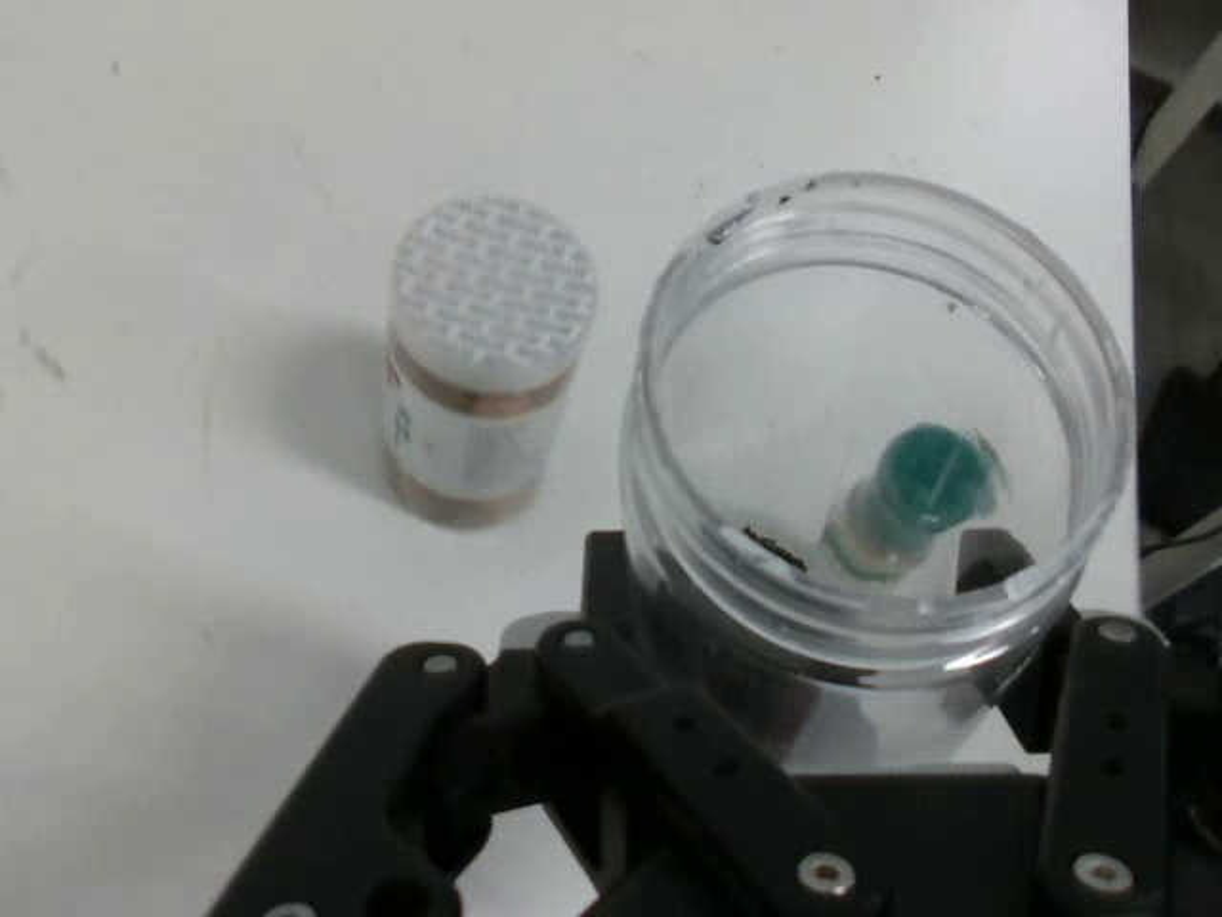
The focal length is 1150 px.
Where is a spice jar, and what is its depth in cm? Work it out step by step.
Location: (493, 281)
Edges: (386, 354), (573, 368)
Size in the image = √((573 − 386)² + (368 − 354)²) = 188 px
Physical size ≈ 6.0 cm
Distance from the camera = focal length × physical size / size in the image = 1150 × 6.0 / 188 = 36.7 cm
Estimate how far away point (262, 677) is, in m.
0.405
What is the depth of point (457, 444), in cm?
38.3
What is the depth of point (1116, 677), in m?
0.133
